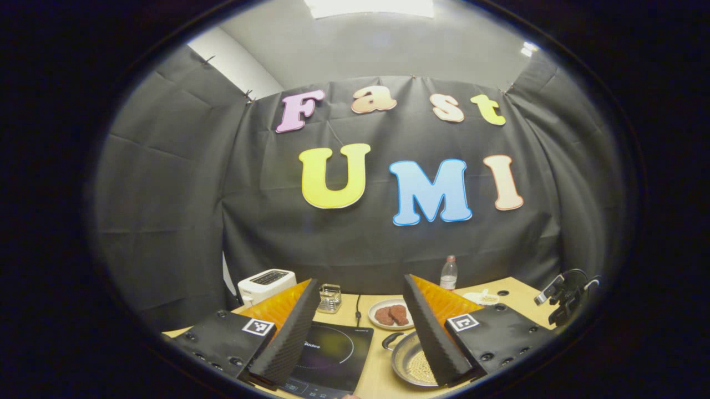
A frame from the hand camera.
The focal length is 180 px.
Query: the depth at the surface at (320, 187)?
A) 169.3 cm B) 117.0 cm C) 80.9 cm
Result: C) 80.9 cm
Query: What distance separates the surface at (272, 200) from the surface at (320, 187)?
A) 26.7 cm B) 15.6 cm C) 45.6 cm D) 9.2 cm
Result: A) 26.7 cm
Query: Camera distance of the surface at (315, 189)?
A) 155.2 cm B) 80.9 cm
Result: B) 80.9 cm
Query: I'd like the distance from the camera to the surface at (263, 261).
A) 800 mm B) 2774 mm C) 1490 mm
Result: A) 800 mm
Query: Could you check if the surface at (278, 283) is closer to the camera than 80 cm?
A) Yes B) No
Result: A) Yes
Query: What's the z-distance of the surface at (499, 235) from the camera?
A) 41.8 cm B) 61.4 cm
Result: B) 61.4 cm
